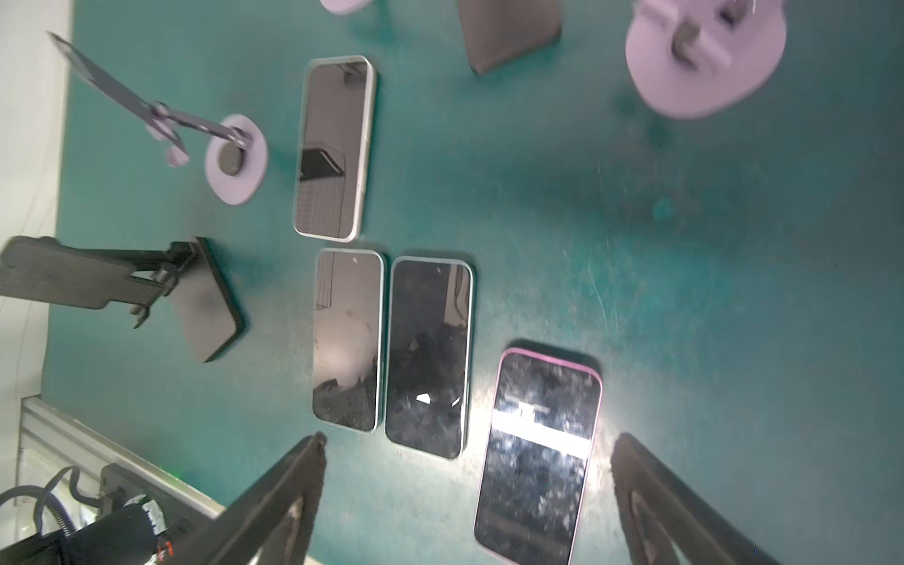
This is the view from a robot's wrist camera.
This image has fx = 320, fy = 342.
[request] What is the position of the purple phone relative to the gripper's fingertip point, as x, y, z in m with camera axes x right, y forward, z up?
[reply] [0.058, 0.131, -0.028]
